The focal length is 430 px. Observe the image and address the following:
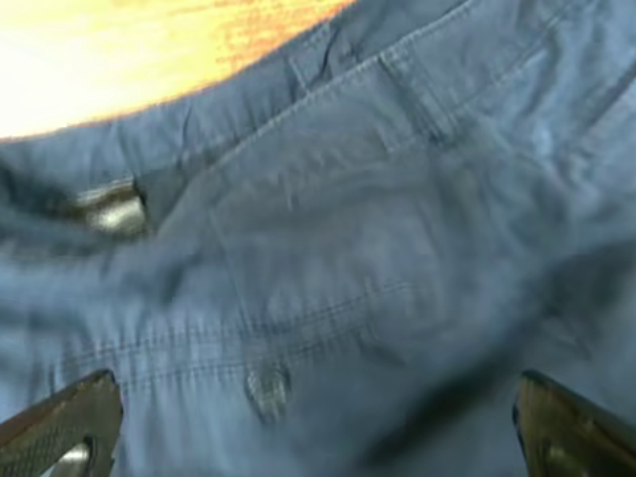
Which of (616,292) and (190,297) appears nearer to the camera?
(190,297)

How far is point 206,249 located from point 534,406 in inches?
5.75

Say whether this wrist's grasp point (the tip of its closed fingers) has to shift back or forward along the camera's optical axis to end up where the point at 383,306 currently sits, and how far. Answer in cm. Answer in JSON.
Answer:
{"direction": "forward", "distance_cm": 10.7}

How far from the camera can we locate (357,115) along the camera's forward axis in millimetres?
206

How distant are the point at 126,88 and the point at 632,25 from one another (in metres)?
0.26

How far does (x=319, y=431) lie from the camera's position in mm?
194

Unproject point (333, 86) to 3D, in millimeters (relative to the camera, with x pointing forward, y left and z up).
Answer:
(205, -7, 72)

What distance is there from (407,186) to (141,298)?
0.13 meters

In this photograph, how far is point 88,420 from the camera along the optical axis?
82 mm

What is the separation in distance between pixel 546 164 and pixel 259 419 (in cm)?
18.7

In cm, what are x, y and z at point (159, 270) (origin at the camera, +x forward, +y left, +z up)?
(19.1, 7.0, -1.4)

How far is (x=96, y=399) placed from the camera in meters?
0.09

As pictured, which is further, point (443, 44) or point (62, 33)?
point (443, 44)

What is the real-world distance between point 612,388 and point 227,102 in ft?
0.77

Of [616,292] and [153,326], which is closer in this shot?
[153,326]

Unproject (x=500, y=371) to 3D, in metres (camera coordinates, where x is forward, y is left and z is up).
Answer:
(0.206, -0.088, -0.064)

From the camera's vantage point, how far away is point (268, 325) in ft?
0.64

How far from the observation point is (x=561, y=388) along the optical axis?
0.262ft

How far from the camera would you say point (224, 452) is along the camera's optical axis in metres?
0.19

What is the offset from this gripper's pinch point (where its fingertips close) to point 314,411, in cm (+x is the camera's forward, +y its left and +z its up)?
(10.0, 0.1, -4.5)

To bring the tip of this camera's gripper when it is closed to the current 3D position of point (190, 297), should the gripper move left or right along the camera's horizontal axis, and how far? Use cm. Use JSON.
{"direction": "left", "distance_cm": 5.7}

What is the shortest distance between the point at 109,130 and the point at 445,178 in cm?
15.8

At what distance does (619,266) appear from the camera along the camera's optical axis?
0.22 m

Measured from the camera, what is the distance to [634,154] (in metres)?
0.22

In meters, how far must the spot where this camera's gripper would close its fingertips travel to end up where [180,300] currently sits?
0.11
